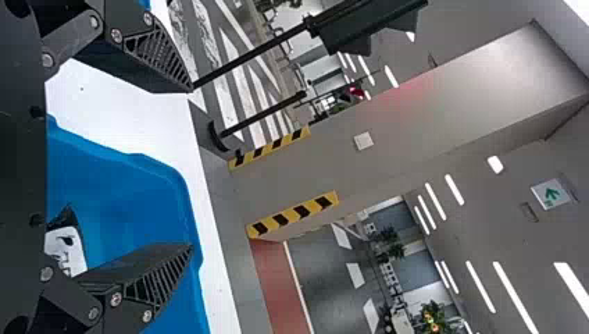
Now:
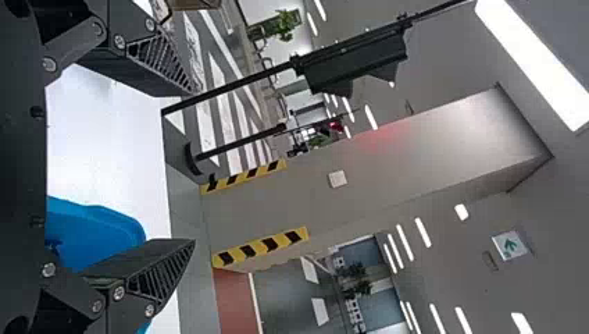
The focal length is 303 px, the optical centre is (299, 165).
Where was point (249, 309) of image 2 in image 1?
[287, 275]
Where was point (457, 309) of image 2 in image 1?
[495, 264]
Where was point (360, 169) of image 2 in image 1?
[385, 128]
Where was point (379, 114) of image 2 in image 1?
[400, 73]
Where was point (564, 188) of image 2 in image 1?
out of view
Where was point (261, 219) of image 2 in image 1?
[290, 187]
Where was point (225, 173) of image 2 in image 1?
[250, 147]
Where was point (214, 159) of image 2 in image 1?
[238, 134]
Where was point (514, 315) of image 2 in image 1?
[557, 264]
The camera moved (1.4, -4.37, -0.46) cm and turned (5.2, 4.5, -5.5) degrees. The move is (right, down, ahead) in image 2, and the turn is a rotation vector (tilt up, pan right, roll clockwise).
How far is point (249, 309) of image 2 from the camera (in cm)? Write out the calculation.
Match in image 1: (287, 275)
Lens distortion: small
Corrected for the turn = (287, 275) rotated by (-5.2, -4.5, 5.5) degrees = (250, 305)
Disparity in y = 305 − 309 = -4 px, too small to triangulate
Depth by eye ≈ 295.1 cm
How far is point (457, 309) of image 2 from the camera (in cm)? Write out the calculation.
Match in image 1: (495, 264)
Lens distortion: small
Corrected for the turn = (495, 264) rotated by (-5.2, -4.5, 5.5) degrees = (458, 307)
Disparity in y = 307 − 309 = -2 px, too small to triangulate
Depth by eye ≈ 563.8 cm
